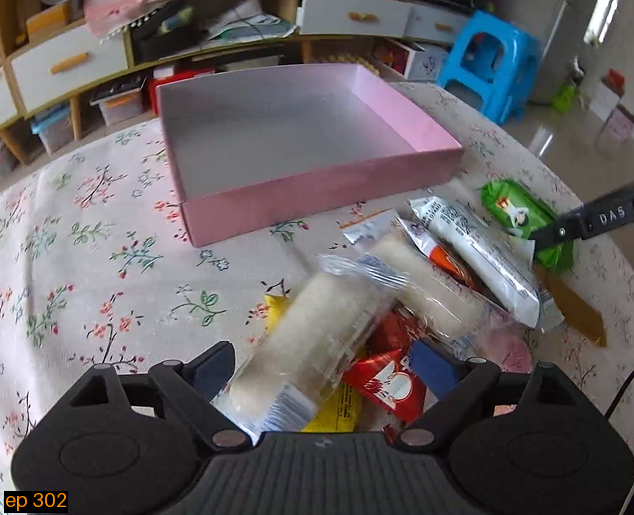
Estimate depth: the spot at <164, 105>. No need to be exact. Its depth is about 265 millimetres.
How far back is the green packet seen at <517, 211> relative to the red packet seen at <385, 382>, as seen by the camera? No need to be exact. The gap is 104 millimetres.
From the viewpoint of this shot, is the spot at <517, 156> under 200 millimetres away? Nope.
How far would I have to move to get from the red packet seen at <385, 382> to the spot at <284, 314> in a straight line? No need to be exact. Estimated: 60 millimetres.
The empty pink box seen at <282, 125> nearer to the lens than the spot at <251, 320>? Nope.
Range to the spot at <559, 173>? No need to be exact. Estimated at 1036 millimetres.
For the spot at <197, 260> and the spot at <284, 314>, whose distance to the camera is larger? My answer is the spot at <197, 260>.
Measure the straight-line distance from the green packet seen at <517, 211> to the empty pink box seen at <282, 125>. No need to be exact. Roughly 244 millimetres.
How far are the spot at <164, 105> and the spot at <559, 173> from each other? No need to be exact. My estimate is 1424 millimetres.
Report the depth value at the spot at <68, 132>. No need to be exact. It's roughly 736 millimetres from the lens.
